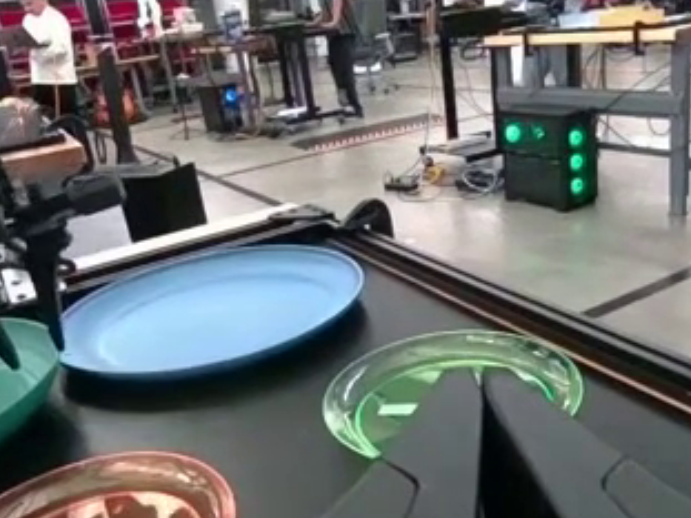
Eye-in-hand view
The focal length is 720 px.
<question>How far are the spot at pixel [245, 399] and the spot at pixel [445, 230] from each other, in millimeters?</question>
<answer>3070 millimeters.</answer>
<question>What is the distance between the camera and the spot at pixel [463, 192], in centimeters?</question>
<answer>407 centimeters.</answer>
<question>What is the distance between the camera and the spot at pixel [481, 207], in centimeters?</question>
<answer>372 centimeters.</answer>
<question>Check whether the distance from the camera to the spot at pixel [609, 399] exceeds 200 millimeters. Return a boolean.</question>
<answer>True</answer>
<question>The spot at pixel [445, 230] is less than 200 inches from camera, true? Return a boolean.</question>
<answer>True</answer>
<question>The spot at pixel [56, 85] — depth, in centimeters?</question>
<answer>485 centimeters.</answer>
